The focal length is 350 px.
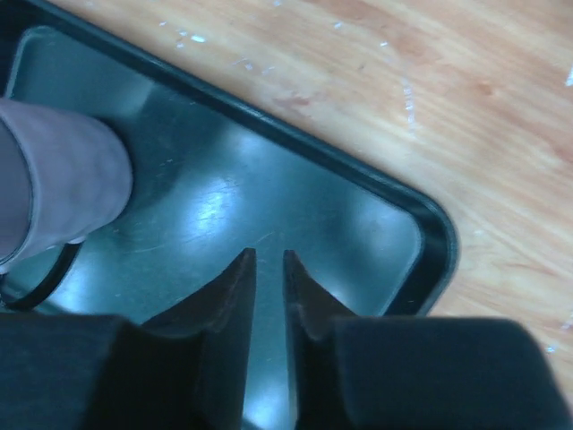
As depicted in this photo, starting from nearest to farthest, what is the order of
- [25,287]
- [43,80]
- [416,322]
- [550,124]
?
1. [416,322]
2. [550,124]
3. [43,80]
4. [25,287]

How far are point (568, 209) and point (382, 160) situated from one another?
0.360ft

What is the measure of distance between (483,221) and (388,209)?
0.06 meters

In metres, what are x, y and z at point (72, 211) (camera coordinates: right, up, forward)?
(-0.117, 0.000, 0.191)

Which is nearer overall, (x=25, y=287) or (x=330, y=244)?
(x=330, y=244)

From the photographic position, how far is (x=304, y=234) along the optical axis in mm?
231

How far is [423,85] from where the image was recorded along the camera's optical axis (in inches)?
7.97

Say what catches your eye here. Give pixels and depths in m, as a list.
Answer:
- mauve cup (54, 180): 0.176 m

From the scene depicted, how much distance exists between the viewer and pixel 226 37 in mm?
218

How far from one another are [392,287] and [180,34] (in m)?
0.21

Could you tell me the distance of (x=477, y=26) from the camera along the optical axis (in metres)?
0.19

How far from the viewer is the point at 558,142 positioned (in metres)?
0.20

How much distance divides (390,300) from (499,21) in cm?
17.4

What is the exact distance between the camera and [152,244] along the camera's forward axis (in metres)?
0.25

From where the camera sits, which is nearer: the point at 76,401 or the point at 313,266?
the point at 76,401

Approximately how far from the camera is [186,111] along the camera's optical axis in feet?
0.76

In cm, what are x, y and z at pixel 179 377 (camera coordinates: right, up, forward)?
(-1.7, -2.7, 5.6)

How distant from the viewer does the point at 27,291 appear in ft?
0.93
